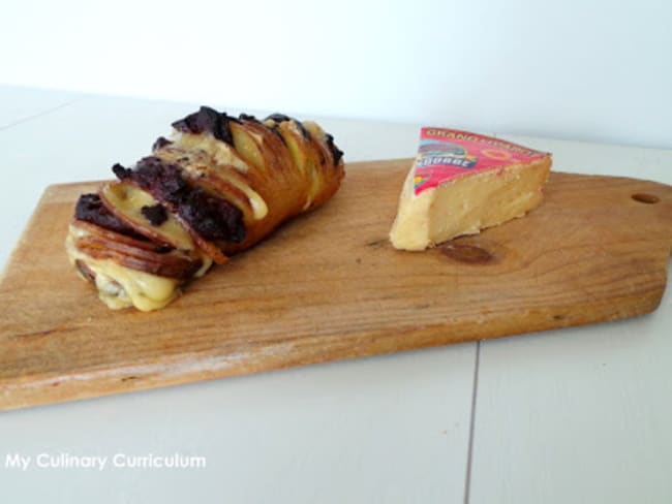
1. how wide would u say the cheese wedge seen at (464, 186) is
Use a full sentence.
A gripper closing on the cheese wedge seen at (464, 186) needs an opening of about 2.3 inches.
